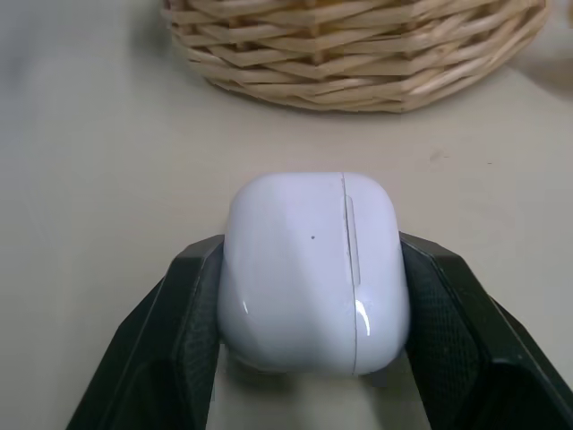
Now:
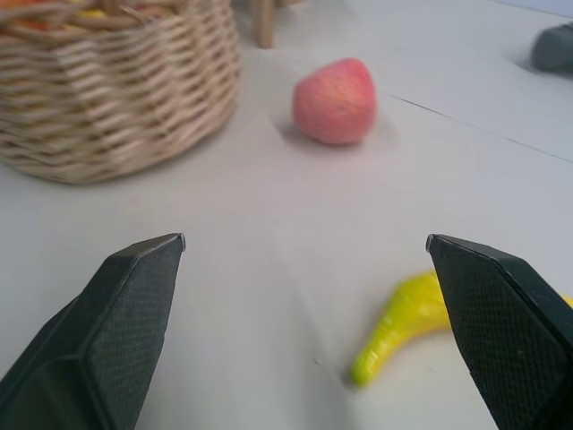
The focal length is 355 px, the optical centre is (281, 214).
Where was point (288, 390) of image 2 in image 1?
out of view
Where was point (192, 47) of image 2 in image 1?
out of view
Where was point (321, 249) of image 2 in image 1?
out of view
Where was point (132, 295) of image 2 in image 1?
on the gripper
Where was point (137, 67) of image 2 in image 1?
out of view
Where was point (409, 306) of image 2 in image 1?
out of view
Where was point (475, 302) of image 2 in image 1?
on the gripper
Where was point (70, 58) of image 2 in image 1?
out of view
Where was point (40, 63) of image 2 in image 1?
out of view
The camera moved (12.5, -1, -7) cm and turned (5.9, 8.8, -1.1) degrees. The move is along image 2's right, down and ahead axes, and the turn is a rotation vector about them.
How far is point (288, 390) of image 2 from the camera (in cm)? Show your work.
Match in image 1: out of view, so can't triangulate
Depth ≈ 15.2 cm
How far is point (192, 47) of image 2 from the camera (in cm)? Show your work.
Match in image 1: out of view, so can't triangulate
Depth ≈ 21.7 cm
